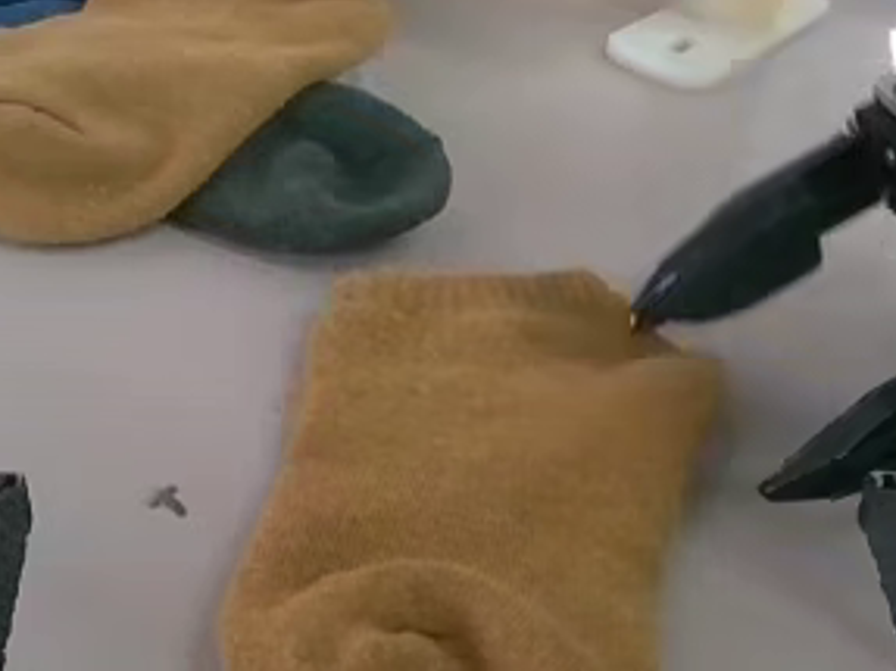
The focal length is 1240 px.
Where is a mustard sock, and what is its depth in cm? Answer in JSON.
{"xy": [438, 625], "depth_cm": 20.1}
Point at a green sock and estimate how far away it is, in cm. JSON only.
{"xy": [341, 173], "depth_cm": 32.4}
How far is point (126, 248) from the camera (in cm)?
30.3
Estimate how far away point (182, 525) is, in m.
0.231
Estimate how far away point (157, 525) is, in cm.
22.9
